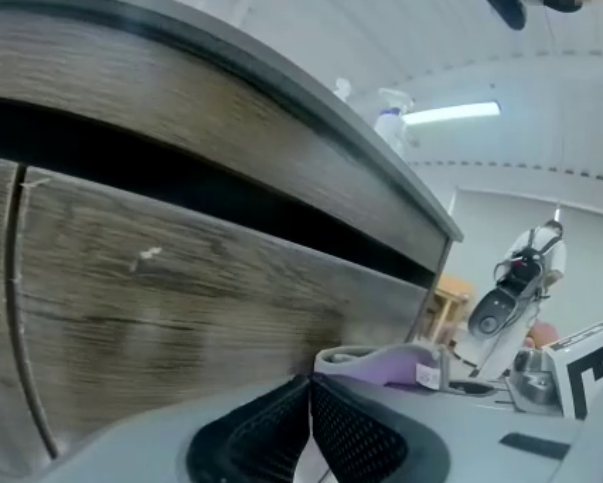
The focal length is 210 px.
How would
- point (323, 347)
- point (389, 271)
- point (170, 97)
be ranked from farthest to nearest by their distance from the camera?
point (389, 271), point (323, 347), point (170, 97)

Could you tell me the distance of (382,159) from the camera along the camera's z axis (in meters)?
0.149

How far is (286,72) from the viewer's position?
99mm

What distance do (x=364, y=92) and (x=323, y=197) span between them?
330.6 centimetres

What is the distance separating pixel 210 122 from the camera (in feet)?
0.307

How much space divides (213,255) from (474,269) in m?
3.881

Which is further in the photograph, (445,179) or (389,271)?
(445,179)

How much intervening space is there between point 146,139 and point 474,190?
13.835 feet

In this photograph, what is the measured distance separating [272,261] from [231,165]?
0.196ft

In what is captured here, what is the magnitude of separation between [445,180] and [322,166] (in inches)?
168.79

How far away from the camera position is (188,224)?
10.2 centimetres

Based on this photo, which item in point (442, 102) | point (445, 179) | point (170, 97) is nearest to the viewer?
point (170, 97)

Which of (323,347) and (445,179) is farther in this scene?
(445,179)

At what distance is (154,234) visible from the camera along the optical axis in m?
0.094

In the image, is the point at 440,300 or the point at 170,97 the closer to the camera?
the point at 170,97

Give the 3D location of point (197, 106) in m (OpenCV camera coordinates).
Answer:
(-0.048, -0.064, 0.089)

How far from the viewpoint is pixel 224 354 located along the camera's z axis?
0.123 meters

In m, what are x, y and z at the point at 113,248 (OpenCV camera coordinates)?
(-0.090, 0.001, 0.084)

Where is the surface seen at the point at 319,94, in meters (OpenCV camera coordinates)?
(0.010, -0.083, 0.111)

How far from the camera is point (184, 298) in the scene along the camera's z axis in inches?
4.16

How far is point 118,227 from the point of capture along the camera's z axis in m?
0.084

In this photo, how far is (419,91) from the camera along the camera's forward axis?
2097mm

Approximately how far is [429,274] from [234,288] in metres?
0.238
